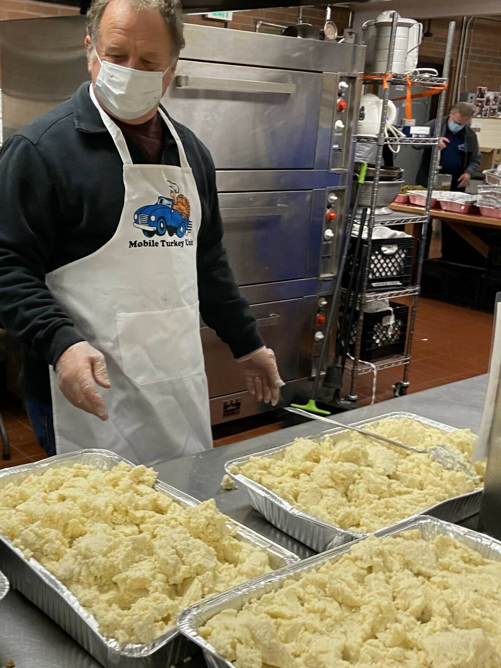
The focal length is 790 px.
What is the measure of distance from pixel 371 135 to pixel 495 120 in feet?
25.8

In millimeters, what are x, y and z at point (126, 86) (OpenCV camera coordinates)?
(-304, -606, 1918)

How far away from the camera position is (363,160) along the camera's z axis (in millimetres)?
4611

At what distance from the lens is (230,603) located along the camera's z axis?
1068 mm

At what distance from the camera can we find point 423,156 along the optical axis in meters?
9.06

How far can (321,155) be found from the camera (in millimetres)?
4419

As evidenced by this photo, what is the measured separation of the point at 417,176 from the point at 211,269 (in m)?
7.47

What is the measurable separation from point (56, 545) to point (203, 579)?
223 mm

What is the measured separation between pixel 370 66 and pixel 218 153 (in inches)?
49.2

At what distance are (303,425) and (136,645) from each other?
101 centimetres

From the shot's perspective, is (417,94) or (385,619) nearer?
(385,619)

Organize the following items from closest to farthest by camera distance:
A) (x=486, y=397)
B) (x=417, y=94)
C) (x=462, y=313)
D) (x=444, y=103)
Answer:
(x=486, y=397) → (x=417, y=94) → (x=462, y=313) → (x=444, y=103)

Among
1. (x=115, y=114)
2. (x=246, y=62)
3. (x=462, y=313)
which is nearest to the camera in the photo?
(x=115, y=114)

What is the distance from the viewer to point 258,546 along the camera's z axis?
1263mm

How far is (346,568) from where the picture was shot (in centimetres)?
119

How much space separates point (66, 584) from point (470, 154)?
9.19 m

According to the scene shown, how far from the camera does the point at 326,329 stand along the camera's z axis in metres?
4.76

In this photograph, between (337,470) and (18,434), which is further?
(18,434)

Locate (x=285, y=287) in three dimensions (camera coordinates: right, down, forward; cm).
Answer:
(19, -26, 448)

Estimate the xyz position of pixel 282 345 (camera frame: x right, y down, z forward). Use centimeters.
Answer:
(18, 6, 460)

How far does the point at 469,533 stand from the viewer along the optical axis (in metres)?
1.36

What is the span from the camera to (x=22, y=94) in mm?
3941

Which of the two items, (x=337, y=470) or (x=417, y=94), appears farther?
(x=417, y=94)
